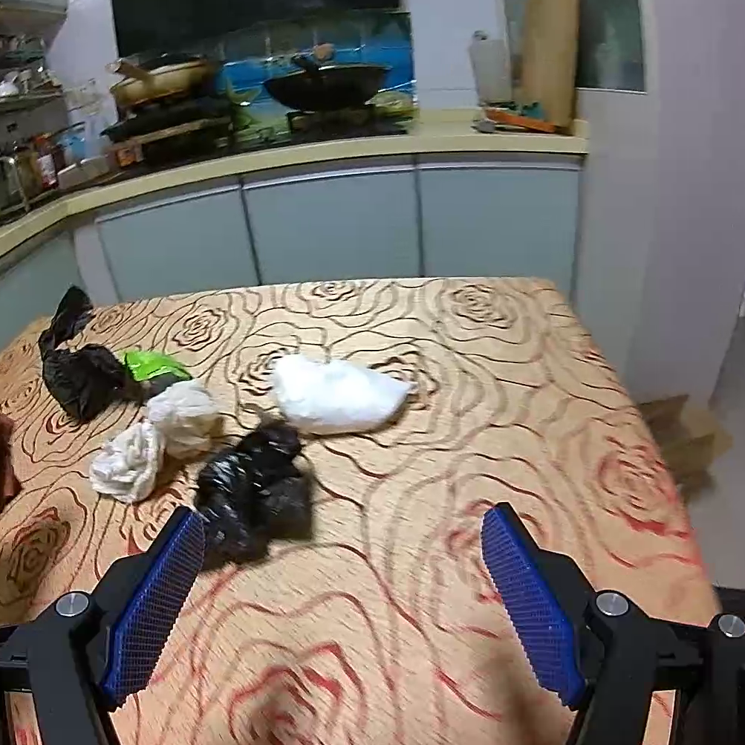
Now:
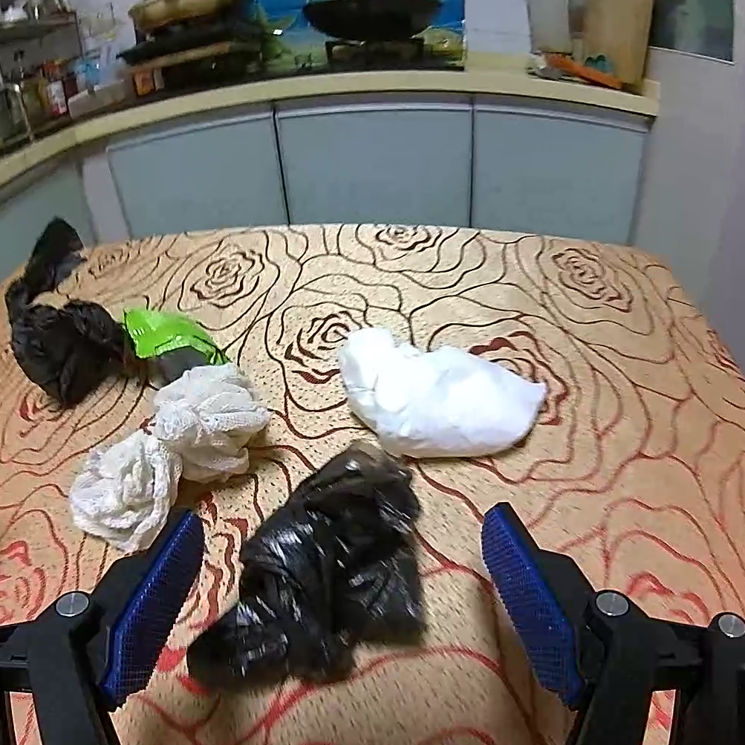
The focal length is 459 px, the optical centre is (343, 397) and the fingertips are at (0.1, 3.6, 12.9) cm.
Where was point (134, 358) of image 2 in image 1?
[132, 384]
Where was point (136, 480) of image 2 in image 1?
[136, 448]
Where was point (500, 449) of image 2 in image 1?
[375, 424]
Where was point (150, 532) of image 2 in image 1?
[144, 483]
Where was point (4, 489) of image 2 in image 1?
[37, 478]
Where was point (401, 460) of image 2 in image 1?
[309, 436]
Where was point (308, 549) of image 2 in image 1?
[234, 469]
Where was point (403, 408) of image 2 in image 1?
[303, 398]
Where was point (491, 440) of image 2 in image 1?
[366, 418]
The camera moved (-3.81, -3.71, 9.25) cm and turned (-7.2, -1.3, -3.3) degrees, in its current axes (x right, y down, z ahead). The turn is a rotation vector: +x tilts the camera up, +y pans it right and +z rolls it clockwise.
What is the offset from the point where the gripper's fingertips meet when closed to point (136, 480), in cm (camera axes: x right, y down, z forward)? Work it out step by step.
Match in image 1: (136, 448)
Lens distortion: large, but it mostly cancels out here
With the camera's turn undone = (136, 448) rotated by (7.2, 1.3, 3.3) degrees = (148, 378)
Shift in y = 378 - 480 = -102 px
Pixels from centre = 378 - 397 = -19 px
Depth = (focal length * move down - pixels from centre * move ahead) / shift = (459 * (-3.71) - (-19) * 9.25) / (-102) = (-1702.89 - (-175.75)) / (-102) = -1527.14 / (-102) = 15.0 cm
Right of the camera ≈ -7.3 cm
Down from the camera ≈ 3.0 cm
Offset = (right, down, depth) - fingertips = (-7.3, 3.0, 15.0) - (0.1, 3.6, 12.9) = (-7.4, -0.6, 2.1) cm
Between the fingers? no
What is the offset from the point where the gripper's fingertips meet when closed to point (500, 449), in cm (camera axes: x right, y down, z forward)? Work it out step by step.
Match in image 1: (375, 424)
Lens distortion: too large to triangulate
Depth ≈ 17.5 cm
Right of the camera ≈ 6.3 cm
Down from the camera ≈ 2.1 cm
Offset = (right, down, depth) - fingertips = (6.3, 2.1, 17.5) - (0.1, 3.6, 12.9) = (6.2, -1.5, 4.6) cm
Between the fingers? no
